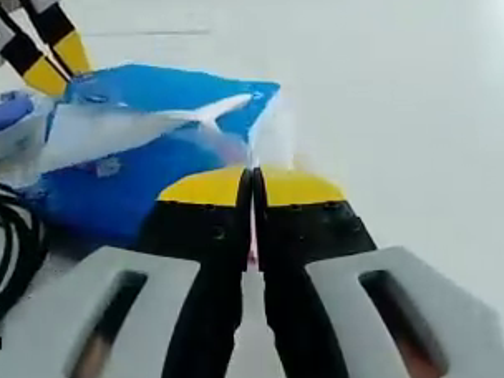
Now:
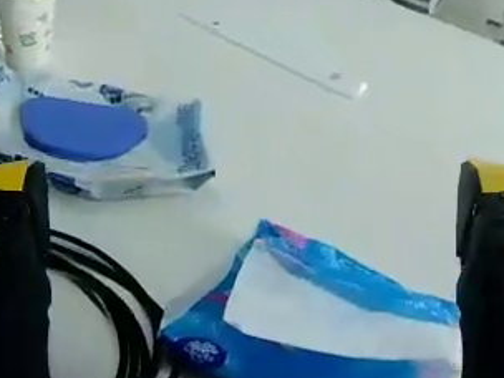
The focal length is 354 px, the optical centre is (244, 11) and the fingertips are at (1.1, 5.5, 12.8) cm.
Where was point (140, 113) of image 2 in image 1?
[27, 98]
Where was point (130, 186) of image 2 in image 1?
[18, 139]
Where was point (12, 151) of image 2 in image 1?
out of view
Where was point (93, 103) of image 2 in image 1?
out of view
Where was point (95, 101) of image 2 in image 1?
out of view
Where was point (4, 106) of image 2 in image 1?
out of view
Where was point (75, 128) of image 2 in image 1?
out of view
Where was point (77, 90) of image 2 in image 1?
out of view
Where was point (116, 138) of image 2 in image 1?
[7, 117]
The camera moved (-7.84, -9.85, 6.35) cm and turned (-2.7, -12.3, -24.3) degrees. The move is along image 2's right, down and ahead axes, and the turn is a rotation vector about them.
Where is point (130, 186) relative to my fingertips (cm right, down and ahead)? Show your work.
In image 1: (18, 139)
Lens distortion: too large to triangulate
Depth ~ 20.5 cm
Right of the camera ~ -7.6 cm
Down from the camera ~ 11.6 cm
From the fingertips = (right, down, depth) - fingertips = (-7.6, 11.6, 20.5) - (1.1, 5.5, 12.8) = (-8.7, 6.1, 7.7) cm
If I closed now, would that point be between the fingertips? no
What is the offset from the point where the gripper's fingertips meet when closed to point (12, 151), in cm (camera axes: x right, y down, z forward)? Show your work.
In image 1: out of view, so can't triangulate
Depth ~ 19.1 cm
Right of the camera ~ -16.1 cm
Down from the camera ~ 9.7 cm
From the fingertips = (right, down, depth) - fingertips = (-16.1, 9.7, 19.1) - (1.1, 5.5, 12.8) = (-17.2, 4.2, 6.3) cm
If I closed now, would that point be between the fingertips? no
